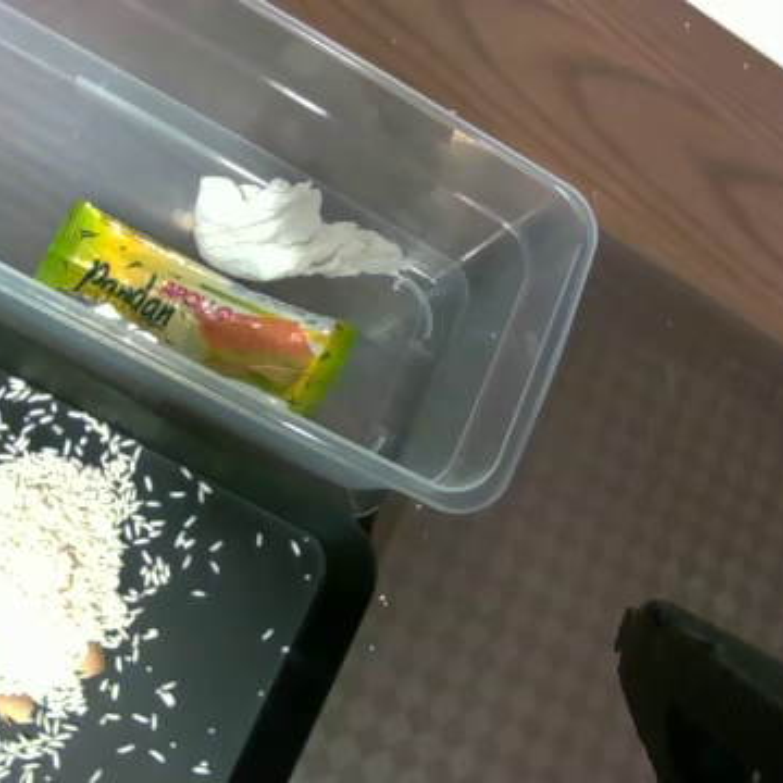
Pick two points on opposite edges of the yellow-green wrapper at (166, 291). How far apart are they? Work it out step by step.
True size ≈ 13.4 cm
Endpoints: (56, 236), (336, 376)
Size in pixels = sqrt((336 - 56)^2 + (376 - 236)^2) = 313 px
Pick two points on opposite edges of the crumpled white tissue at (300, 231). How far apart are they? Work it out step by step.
True size ≈ 8.4 cm
Endpoints: (192, 227), (376, 234)
Size in pixels = sqrt((376 - 192)^2 + (234 - 227)^2) = 184 px
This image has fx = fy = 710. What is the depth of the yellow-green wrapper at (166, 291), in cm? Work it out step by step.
Distance = focal length * true size / size in pixels = 710 * 13.4 / 313 = 30.4 cm
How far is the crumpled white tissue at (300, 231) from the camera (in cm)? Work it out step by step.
Distance = focal length * true size / size in pixels = 710 * 8.4 / 184 = 32.4 cm
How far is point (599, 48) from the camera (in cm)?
41.6
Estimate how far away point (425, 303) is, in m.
0.34
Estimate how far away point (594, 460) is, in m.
0.36
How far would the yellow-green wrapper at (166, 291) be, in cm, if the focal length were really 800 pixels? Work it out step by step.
Distance = focal length * true size / size in pixels = 800 * 13.4 / 313 = 34.2 cm
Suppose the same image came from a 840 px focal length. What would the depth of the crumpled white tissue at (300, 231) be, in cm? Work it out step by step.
Distance = focal length * true size / size in pixels = 840 * 8.4 / 184 = 38.3 cm
